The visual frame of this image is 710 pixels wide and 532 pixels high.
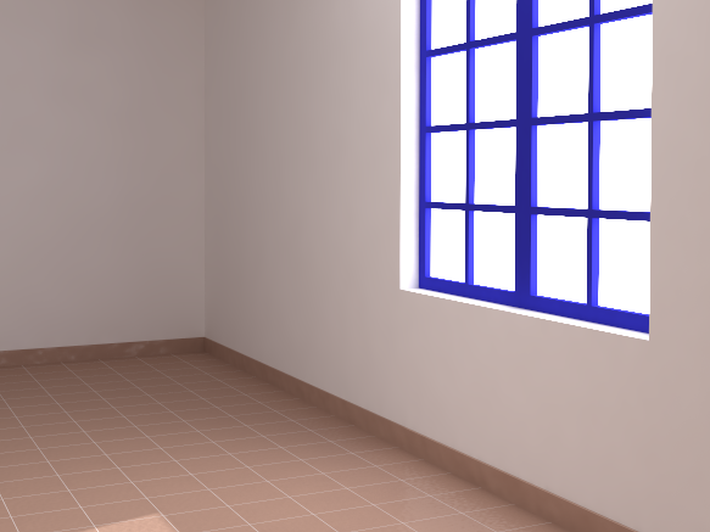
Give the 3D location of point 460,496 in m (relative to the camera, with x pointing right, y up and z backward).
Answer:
(0.41, -0.87, -4.14)

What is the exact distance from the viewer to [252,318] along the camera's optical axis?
670 centimetres

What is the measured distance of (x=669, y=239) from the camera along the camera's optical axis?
3.20m

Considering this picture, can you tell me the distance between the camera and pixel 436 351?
4.57 metres

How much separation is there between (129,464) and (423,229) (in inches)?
63.0

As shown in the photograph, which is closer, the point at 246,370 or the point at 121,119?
the point at 246,370

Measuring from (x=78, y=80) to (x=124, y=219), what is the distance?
37.5 inches

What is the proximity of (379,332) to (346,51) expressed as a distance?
4.59 ft

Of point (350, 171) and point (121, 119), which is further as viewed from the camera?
point (121, 119)

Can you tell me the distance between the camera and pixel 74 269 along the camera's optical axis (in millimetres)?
7237

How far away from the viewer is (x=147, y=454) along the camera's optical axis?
484cm

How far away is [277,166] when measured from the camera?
6.24m

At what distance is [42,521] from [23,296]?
11.2 ft

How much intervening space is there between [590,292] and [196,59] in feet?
14.6

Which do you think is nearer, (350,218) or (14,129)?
(350,218)

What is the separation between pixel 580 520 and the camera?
12.0 feet

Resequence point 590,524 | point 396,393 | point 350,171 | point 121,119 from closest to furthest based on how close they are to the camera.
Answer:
point 590,524 → point 396,393 → point 350,171 → point 121,119

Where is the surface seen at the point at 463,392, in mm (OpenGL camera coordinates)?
(439, -510, -4370)

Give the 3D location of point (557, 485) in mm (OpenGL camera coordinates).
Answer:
(711, -769, -3792)

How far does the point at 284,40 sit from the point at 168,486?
2759 mm

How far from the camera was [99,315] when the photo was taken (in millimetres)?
7324

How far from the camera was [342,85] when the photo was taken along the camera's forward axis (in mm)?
5363

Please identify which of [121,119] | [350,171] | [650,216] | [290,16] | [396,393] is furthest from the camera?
[121,119]
